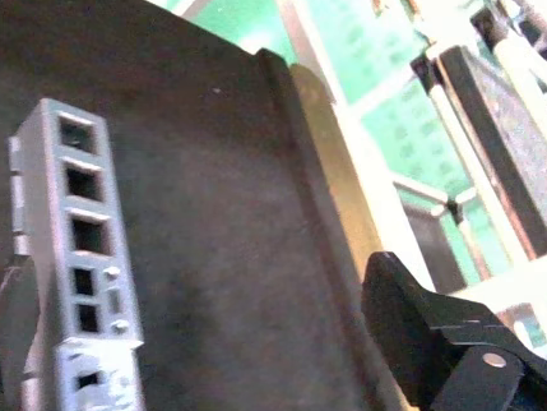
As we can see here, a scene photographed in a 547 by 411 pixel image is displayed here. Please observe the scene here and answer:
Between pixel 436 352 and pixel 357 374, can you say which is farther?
pixel 357 374

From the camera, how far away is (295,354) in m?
0.326

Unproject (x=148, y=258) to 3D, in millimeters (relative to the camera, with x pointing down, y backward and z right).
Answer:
(27, -275, -63)

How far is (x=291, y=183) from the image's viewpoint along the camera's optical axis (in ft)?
1.344

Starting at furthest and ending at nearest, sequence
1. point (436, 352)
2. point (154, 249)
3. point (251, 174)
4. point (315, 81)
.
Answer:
1. point (315, 81)
2. point (251, 174)
3. point (154, 249)
4. point (436, 352)

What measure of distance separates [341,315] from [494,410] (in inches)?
10.82

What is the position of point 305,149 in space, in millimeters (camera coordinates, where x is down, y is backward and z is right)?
(-41, -431, 22)

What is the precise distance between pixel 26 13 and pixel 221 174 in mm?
145

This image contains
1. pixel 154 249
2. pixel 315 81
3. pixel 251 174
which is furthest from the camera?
pixel 315 81

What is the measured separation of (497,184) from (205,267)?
3.554 feet

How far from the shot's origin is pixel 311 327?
13.71 inches

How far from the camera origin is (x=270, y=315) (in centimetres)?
32.5

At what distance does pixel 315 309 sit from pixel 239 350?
0.262ft

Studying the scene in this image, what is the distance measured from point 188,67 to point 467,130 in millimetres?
1168

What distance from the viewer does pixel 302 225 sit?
15.46 inches

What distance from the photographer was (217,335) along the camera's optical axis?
0.287 meters

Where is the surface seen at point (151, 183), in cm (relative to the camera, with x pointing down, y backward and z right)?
(-1.2, -30.1, -6.8)

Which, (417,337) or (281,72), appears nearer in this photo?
(417,337)

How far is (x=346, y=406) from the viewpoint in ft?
1.109

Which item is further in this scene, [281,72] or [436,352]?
[281,72]

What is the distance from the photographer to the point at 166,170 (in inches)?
12.42

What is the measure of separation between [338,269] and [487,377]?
274 millimetres

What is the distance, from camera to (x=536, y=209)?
3.857 feet
